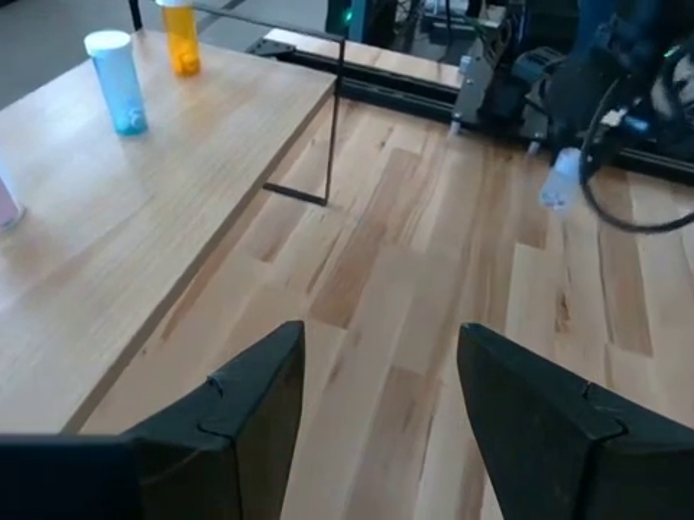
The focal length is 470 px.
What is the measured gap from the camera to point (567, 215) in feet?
1.767

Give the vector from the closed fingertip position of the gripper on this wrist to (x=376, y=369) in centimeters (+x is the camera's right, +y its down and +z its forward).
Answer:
(1.4, 7.0, 27.4)

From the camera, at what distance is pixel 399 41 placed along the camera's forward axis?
236.6 cm

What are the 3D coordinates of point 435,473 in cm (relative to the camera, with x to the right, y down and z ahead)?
(6.4, 15.2, 33.2)

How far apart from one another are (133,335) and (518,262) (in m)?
0.381

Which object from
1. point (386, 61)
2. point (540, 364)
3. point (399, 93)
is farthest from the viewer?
point (386, 61)

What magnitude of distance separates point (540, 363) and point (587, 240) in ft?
1.601

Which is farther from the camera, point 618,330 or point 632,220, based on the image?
point 632,220

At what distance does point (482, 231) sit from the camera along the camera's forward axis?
1.667ft

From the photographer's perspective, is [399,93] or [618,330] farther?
[399,93]

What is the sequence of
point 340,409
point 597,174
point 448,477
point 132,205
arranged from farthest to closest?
point 597,174 → point 340,409 → point 448,477 → point 132,205

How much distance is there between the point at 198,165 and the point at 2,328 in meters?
0.147

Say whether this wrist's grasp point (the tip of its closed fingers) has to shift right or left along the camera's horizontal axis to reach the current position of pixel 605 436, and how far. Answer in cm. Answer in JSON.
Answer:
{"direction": "right", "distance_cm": 2.3}

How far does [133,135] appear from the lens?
0.325 metres

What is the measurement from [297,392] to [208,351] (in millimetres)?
308

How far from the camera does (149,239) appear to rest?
26.2cm

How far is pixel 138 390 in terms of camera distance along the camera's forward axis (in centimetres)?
35.3

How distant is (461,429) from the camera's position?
0.355 meters

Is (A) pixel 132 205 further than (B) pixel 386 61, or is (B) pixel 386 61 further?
(B) pixel 386 61

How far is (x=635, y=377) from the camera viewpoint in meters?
0.398

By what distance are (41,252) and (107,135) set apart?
11.1 cm

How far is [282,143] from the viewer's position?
13.18 inches

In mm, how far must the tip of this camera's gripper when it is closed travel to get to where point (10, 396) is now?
179

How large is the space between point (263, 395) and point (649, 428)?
2.09 inches

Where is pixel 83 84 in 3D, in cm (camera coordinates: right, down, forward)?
(-20.5, -13.7, 36.3)

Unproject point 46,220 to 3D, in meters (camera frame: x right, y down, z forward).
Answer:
(-0.170, -0.022, 0.263)

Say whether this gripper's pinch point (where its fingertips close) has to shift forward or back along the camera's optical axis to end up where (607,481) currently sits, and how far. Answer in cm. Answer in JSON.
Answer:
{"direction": "back", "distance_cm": 5.2}
